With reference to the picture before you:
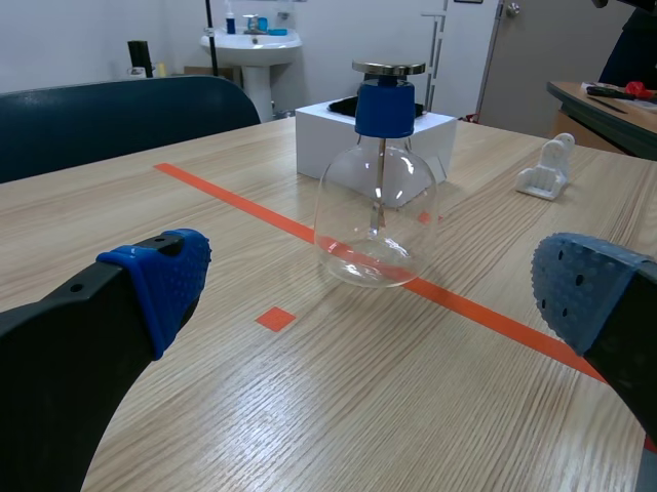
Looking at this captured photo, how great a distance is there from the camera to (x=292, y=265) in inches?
13.12

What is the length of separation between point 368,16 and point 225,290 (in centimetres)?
254.2

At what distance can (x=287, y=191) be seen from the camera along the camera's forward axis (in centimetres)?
46.2

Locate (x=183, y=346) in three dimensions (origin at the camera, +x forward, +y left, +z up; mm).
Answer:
(251, 93, -59)

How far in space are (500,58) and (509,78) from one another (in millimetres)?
144

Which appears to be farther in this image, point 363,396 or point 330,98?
point 330,98

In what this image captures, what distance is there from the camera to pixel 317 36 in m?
2.42

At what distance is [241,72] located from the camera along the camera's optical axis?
2347 mm

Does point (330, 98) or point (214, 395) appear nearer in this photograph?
point (214, 395)

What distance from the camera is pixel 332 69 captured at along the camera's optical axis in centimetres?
252.6

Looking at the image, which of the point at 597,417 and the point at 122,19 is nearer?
the point at 597,417

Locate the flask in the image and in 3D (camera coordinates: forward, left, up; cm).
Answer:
(376, 205), at (26.9, -2.9, 3.2)

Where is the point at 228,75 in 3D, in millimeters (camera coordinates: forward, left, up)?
(2427, 626, 1079)

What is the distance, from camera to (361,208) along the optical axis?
0.27 m

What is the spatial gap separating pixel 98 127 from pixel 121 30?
5.476 ft

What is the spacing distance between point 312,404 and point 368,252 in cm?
10.7

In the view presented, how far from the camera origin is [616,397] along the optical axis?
0.760 feet

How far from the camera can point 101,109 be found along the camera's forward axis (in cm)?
56.4
